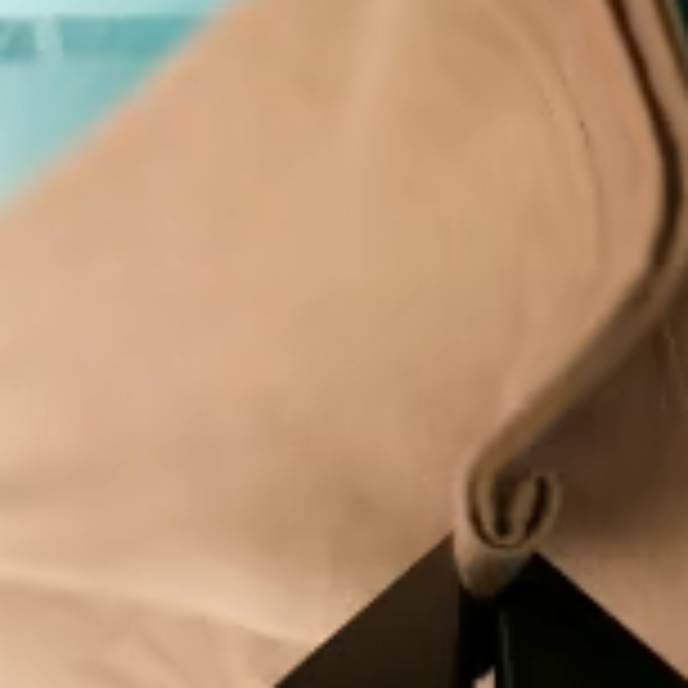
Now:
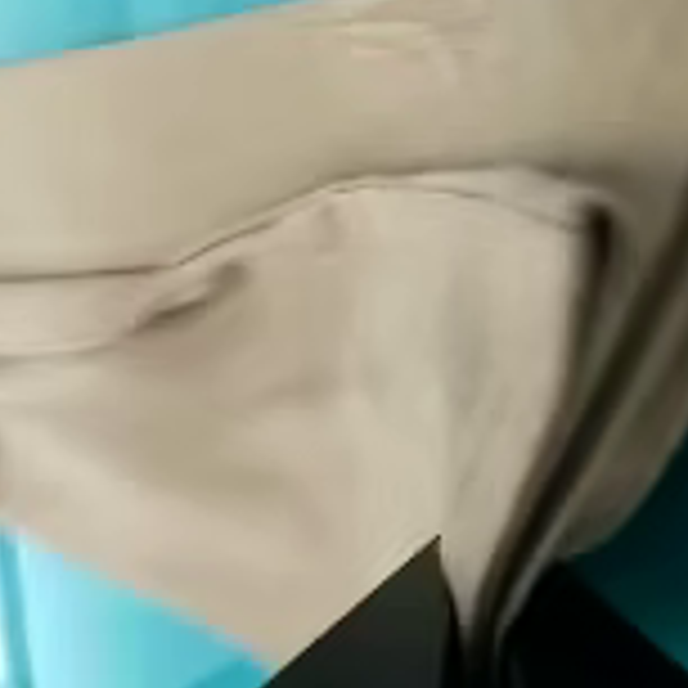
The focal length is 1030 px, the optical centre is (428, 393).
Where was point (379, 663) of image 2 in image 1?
on the gripper
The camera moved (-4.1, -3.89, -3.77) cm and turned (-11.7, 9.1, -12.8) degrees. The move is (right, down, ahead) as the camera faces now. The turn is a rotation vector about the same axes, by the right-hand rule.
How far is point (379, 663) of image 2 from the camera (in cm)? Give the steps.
Same point in image 1: it moves with the camera, so can't triangulate
Estimated depth ~ 11.6 cm
